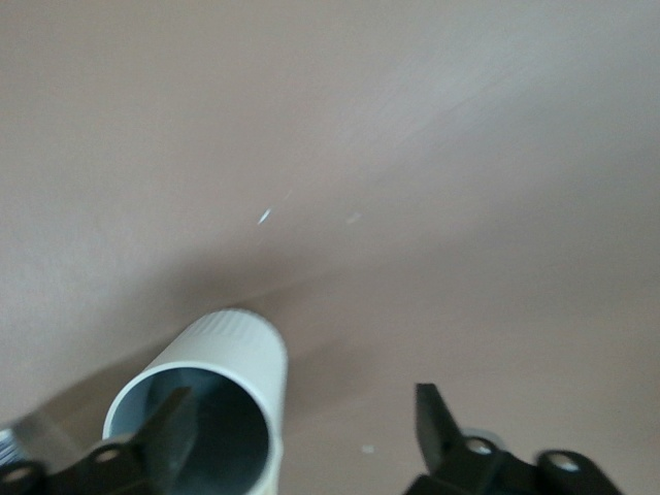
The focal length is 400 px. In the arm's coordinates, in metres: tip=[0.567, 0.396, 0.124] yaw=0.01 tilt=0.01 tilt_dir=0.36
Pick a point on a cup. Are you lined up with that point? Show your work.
Cup: pixel (230, 355)
Spot straight below the gripper: (313, 313)
Error right in the picture ≈ -0.039 m
Error up in the picture ≈ 0.003 m
Picture right, in the arm's axes = (cos(yaw), sin(yaw)) = (cos(0.01), sin(0.01)) = (1.000, 0.010)
Picture up, in the arm's axes = (-sin(yaw), cos(yaw)) = (-0.010, 1.000)
Move = error right * picture right + error up * picture up = -0.039 * (1.000, 0.010) + 0.003 * (-0.010, 1.000) = (-0.039, 0.003) m
New position = tip + move = (0.567, 0.396) + (-0.039, 0.003) = (0.528, 0.399) m
Distance to move = sqrt((-0.039)^2 + 0.003^2) = 0.039 m
Lined up (within 0.02 m)? 0.039 >= 0.02, so no
